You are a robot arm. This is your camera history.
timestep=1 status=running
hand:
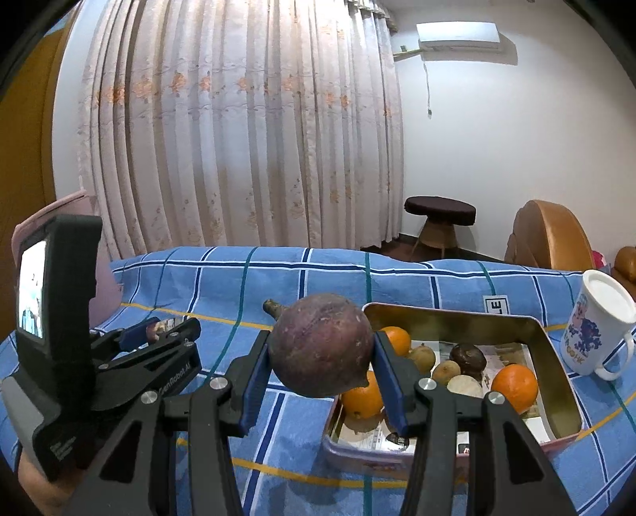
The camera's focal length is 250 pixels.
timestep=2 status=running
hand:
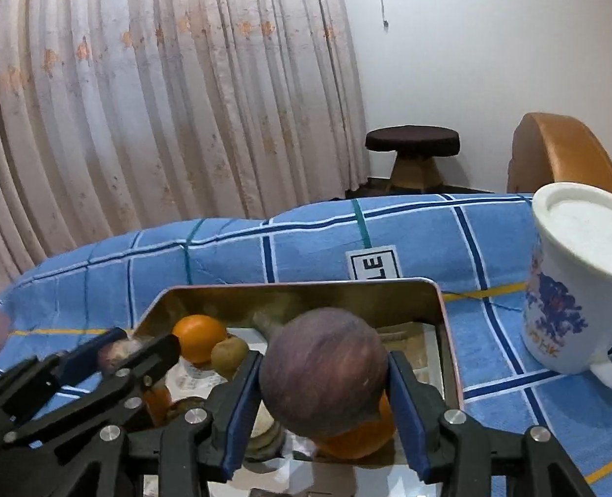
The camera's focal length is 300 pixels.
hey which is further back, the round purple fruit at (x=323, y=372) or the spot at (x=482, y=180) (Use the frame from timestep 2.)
The spot at (x=482, y=180), it's more distant.

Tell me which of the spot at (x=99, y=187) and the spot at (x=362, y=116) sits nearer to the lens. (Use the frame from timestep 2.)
The spot at (x=99, y=187) is in front.

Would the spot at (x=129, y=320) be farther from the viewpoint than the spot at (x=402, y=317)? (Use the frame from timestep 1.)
yes

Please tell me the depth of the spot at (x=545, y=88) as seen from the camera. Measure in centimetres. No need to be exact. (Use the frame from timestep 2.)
Its depth is about 136 centimetres.

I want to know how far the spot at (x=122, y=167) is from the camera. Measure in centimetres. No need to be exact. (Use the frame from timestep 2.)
Depth: 101 centimetres.

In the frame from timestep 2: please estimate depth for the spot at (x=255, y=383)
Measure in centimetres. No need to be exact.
Close to 10 centimetres.

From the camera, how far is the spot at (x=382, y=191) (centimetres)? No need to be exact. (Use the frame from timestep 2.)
It's 228 centimetres away.

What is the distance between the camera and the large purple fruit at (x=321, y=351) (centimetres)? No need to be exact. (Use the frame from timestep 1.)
I'd estimate 9 centimetres.

